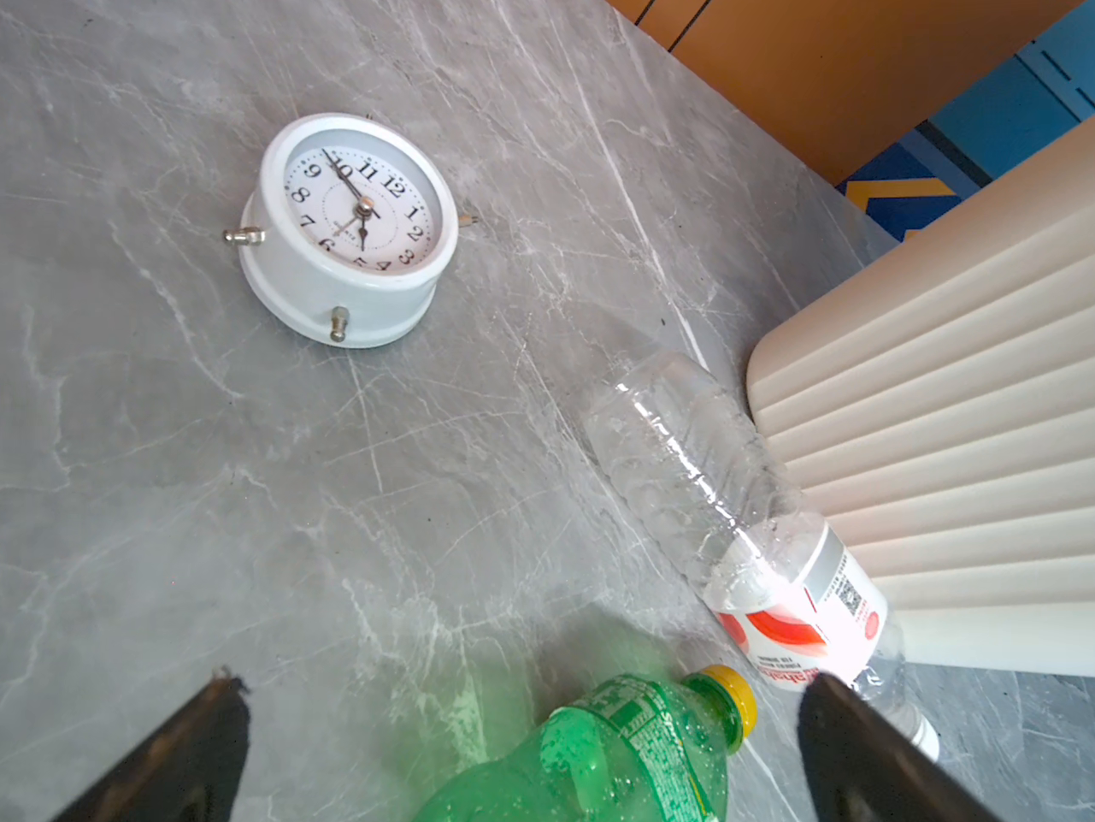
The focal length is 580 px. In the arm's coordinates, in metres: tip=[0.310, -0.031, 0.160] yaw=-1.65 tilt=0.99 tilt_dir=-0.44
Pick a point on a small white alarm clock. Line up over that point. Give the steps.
Small white alarm clock: pixel (344, 236)
Going straight down, the gripper lands at: (333, 692)
Offset right in the image ≈ -0.023 m
Offset up in the image ≈ 0.157 m
Image right, in the arm's axes = (cos(yaw), sin(yaw)) = (cos(-1.65), sin(-1.65)) = (-0.079, -0.997)
Image up, in the arm's axes = (-sin(yaw), cos(yaw)) = (0.997, -0.079)
Move = offset right × image right + offset up × image up = -0.023 × (-0.079, -0.997) + 0.157 × (0.997, -0.079) = (0.158, 0.011) m
Target = tip + move = (0.310, -0.031) + (0.158, 0.011) = (0.468, -0.020) m
Distance to move = √(0.158² + 0.011²) = 0.158 m
Already lined up (within 0.02 m)? 0.158 ≥ 0.02, so no
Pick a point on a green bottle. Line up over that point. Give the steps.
Green bottle: pixel (588, 817)
Going straight down, the gripper lands at: (333, 692)
Offset right in the image ≈ 0.071 m
Offset up in the image ≈ -0.033 m
Image right, in the arm's axes = (cos(yaw), sin(yaw)) = (cos(-1.65), sin(-1.65)) = (-0.079, -0.997)
Image up, in the arm's axes = (-sin(yaw), cos(yaw)) = (0.997, -0.079)
Move = offset right × image right + offset up × image up = 0.071 × (-0.079, -0.997) + (-0.033) × (0.997, -0.079) = (-0.039, -0.068) m
Target = tip + move = (0.310, -0.031) + (-0.039, -0.068) = (0.271, -0.099) m
Distance to move = √((-0.039)² + (-0.068)²) = 0.078 m
Already lined up (within 0.02 m)? 0.078 ≥ 0.02, so no
